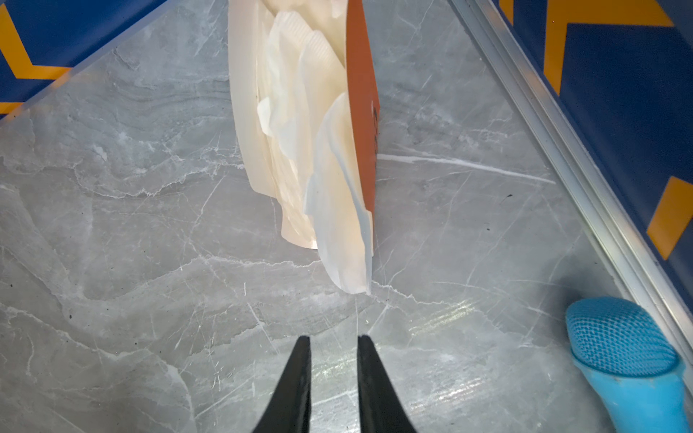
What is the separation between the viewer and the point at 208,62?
0.255 meters

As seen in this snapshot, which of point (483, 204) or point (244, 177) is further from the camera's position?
point (244, 177)

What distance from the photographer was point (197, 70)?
10.08 inches

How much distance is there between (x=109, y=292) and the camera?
25.3cm

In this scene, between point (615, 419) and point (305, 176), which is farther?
point (615, 419)

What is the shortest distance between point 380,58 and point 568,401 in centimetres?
30.1

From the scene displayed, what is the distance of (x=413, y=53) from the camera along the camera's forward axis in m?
0.221

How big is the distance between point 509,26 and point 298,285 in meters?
0.328

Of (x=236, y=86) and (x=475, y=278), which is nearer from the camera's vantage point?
(x=236, y=86)

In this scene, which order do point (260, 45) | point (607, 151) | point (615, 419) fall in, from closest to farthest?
point (260, 45)
point (615, 419)
point (607, 151)

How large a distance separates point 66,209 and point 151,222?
11.1 cm

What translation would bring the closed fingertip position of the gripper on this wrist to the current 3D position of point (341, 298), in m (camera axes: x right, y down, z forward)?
(0.004, 0.023, 0.120)

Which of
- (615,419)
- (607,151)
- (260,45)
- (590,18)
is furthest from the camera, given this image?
(607,151)

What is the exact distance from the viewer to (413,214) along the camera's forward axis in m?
0.210

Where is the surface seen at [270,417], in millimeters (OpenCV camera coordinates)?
(-17, 49, 61)

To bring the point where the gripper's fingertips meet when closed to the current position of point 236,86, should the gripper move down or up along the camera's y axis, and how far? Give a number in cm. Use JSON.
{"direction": "up", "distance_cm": 10.6}

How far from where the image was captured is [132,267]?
0.251 metres

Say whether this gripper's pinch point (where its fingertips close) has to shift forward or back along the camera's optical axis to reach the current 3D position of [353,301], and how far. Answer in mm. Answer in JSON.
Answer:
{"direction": "forward", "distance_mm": 118}

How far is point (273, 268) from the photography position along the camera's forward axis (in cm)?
22.7

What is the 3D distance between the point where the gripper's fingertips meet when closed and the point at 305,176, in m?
0.076

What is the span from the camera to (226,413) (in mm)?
224

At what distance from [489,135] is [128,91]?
37.1 centimetres

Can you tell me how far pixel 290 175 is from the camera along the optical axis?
0.136 meters

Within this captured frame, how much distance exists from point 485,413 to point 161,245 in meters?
0.322

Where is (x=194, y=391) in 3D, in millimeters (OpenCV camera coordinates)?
(-136, 161, 230)

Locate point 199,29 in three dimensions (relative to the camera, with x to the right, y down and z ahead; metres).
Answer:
(-0.149, -0.181, 0.260)

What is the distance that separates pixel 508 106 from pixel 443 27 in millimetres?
88
